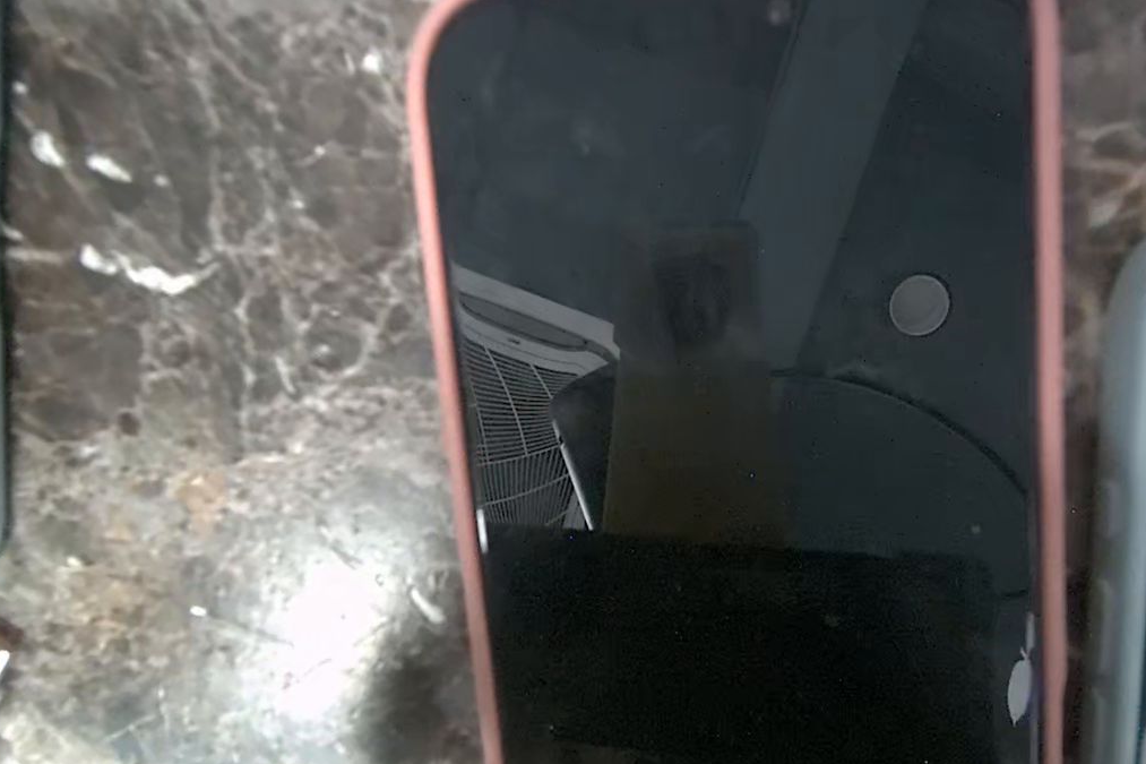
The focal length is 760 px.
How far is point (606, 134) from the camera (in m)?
0.091
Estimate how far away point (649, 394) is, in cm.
9.5
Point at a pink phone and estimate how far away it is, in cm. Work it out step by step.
Pixel: (738, 119)
Opposite edges: (456, 522), (1062, 471)
Apparent size = √((1062 − 456)² + (522 − 471)²) = 608 px
True size ≈ 7.6 cm
Distance from the camera = focal length × true size ÷ apparent size = 760 × 7.6 ÷ 608 = 9.5 cm
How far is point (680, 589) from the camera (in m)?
0.099
